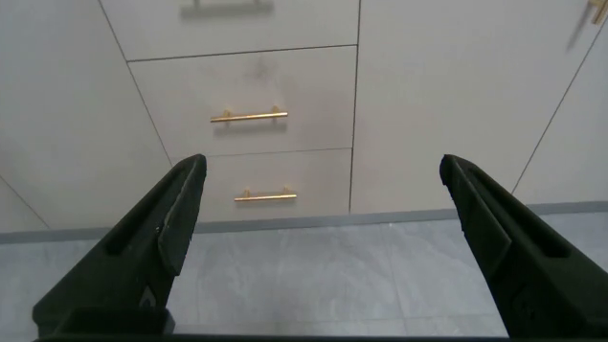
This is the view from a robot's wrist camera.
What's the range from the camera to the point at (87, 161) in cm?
The camera is 73.7 centimetres from the point at (87, 161).
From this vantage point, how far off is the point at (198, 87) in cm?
Depth: 61.3 centimetres.
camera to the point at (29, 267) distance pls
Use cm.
I'd say 92.2 centimetres.
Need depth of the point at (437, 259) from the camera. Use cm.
The depth is 84.8 centimetres.
